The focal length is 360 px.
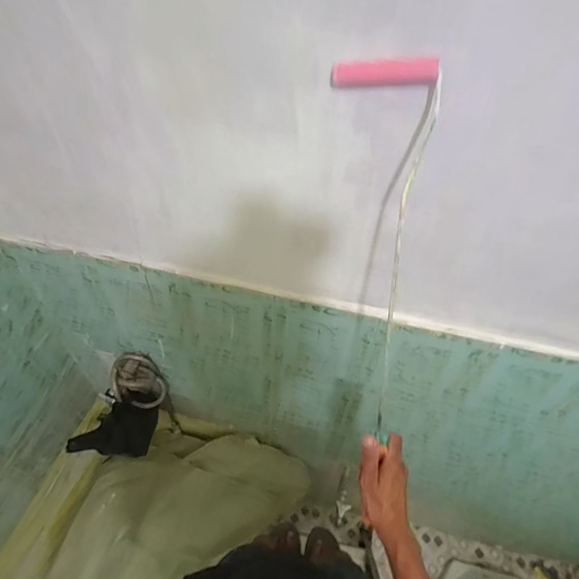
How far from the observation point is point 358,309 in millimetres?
673

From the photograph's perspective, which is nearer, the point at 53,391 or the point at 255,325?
the point at 255,325

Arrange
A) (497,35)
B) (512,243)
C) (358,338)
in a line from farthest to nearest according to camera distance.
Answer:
1. (358,338)
2. (512,243)
3. (497,35)

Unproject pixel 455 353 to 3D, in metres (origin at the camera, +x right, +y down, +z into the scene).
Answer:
(0.316, 0.121, 0.683)

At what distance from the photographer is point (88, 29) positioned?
0.452 m

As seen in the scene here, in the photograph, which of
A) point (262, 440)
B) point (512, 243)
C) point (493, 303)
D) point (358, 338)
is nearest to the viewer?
point (512, 243)

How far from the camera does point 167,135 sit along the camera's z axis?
1.679ft

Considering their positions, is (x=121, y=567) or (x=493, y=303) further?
(x=121, y=567)

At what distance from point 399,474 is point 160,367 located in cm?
76.4

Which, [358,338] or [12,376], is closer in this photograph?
[358,338]

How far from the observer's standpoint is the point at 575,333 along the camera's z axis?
58.7cm

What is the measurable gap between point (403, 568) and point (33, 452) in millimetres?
1070

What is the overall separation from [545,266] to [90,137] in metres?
0.710

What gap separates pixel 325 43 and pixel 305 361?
24.01 inches

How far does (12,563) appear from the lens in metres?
1.058

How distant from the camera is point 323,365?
32.26 inches

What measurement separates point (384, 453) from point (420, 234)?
314 mm

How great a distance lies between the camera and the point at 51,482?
45.25 inches

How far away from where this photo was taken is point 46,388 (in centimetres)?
104.3

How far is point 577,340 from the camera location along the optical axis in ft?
1.955

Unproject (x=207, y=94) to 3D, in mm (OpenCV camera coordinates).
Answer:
(-102, -246, 458)

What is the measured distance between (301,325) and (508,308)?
14.51 inches

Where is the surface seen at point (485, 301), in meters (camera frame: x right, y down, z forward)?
(0.328, 0.020, 0.598)
